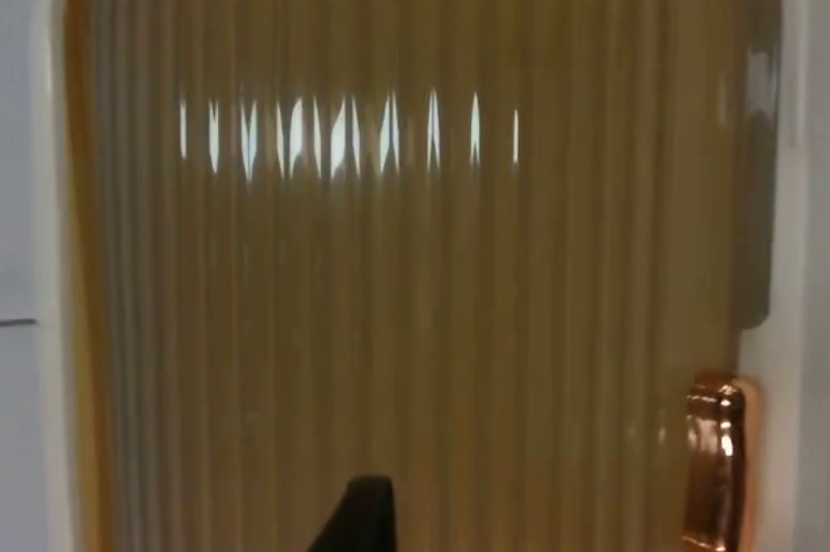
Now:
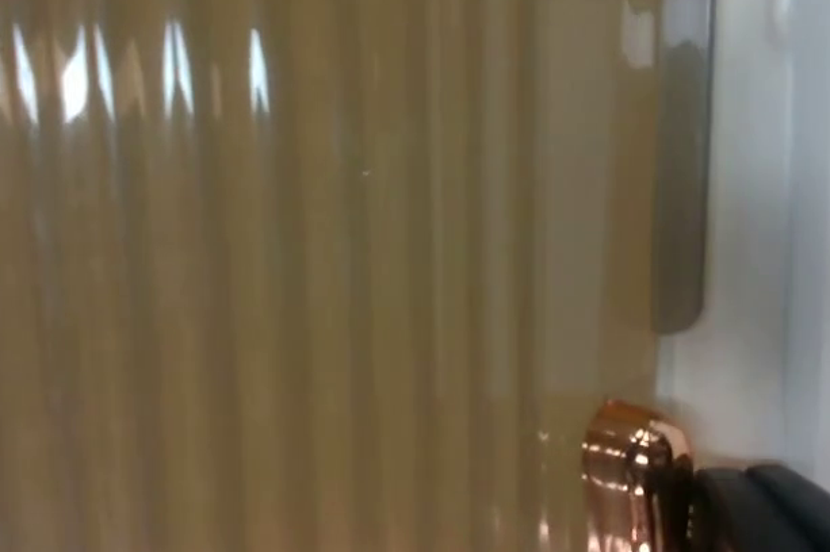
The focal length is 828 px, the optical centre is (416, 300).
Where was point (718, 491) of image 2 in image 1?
on the gripper
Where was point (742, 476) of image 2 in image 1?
on the gripper
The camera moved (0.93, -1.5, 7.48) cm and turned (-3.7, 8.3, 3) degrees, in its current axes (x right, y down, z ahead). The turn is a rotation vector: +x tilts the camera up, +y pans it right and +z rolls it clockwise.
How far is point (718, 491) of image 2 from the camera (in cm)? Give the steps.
In image 1: it moves with the camera, so can't triangulate
Estimated depth ≈ 10.8 cm
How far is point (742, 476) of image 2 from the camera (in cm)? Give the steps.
In image 1: it moves with the camera, so can't triangulate
Estimated depth ≈ 11.3 cm
